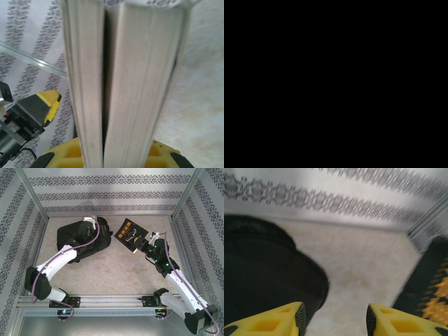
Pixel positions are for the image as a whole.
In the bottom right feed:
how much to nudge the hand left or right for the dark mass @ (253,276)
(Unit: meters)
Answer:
left: 0.124 meters
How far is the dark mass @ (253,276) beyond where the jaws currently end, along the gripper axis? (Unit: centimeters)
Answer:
about 12.7 centimeters
